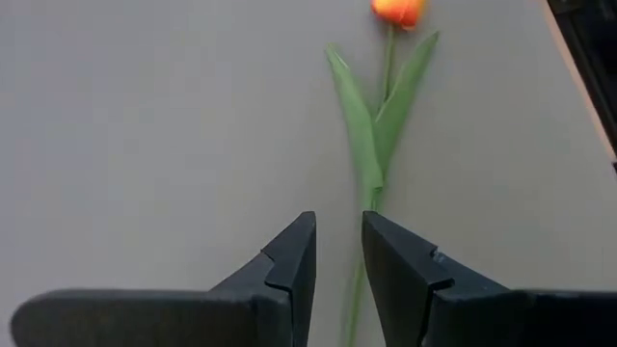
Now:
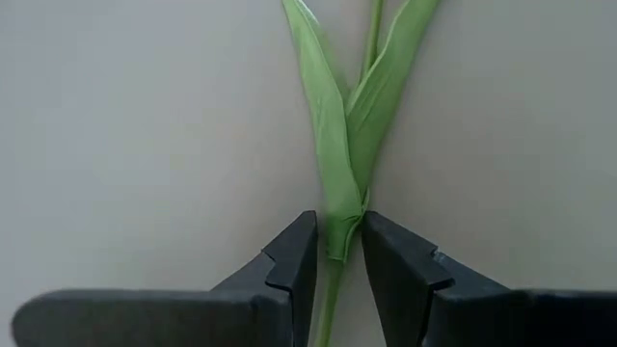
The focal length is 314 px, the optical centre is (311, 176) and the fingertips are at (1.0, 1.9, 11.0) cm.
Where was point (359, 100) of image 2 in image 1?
[382, 116]
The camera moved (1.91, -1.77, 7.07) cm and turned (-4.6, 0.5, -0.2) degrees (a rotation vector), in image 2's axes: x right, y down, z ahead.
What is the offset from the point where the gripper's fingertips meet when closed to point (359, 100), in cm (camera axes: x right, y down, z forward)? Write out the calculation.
Match in image 1: (382, 116)
Lens distortion: small, but the parallax is too slight for a reliable depth
Estimated depth ≈ 10.2 cm
Right of the camera = (x - centre x) × depth / focal length = (359 - 311) × 10.2 / 314 = 1.6 cm
Down from the camera = (y - centre y) × depth / focal length = (100 - 176) × 10.2 / 314 = -2.5 cm
From the fingertips = (right, down, depth) - fingertips = (1.6, -2.5, 10.2) - (1.0, 1.9, 11.0) = (0.6, -4.4, -0.8) cm
Is that point where the fingertips would close? no
